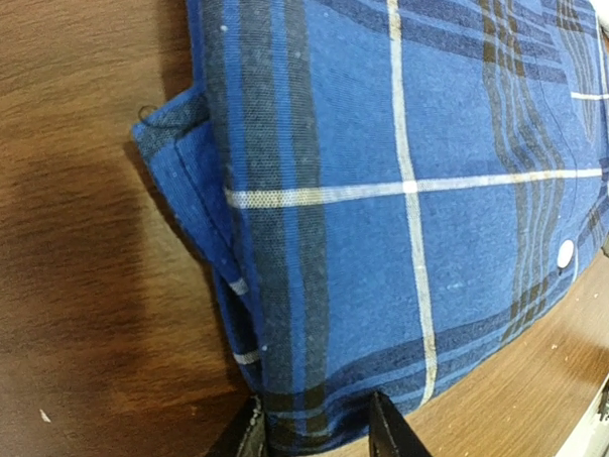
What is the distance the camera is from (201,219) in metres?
0.074

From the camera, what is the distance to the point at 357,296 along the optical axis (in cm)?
7.7

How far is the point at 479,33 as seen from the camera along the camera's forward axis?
0.301 feet

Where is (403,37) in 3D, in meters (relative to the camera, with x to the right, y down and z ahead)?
(0.027, -0.053, 0.082)

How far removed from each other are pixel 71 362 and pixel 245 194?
0.066 metres

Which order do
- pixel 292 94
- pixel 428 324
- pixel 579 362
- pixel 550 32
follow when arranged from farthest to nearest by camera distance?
pixel 579 362, pixel 550 32, pixel 428 324, pixel 292 94

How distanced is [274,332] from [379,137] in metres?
0.051

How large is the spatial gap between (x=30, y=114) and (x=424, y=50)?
0.357 ft

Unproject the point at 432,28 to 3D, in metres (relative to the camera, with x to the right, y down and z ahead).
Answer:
(0.038, -0.061, 0.086)

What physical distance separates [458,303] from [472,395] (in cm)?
9.1

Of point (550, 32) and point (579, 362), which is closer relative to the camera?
point (550, 32)

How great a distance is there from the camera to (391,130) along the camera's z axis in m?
0.081

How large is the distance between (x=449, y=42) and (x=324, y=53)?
5.1 centimetres

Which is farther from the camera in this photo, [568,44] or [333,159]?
[568,44]

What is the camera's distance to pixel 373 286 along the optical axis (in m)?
0.079

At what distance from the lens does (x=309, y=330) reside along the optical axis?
0.072 m

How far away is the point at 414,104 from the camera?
8.5cm

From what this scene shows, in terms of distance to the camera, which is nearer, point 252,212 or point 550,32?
point 252,212

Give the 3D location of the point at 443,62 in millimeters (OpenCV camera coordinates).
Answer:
(42, -51, 89)

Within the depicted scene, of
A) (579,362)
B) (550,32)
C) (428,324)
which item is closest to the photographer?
(428,324)

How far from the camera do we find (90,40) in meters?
0.068

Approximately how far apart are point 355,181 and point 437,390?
2.92 inches

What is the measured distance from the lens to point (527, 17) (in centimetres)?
10.8
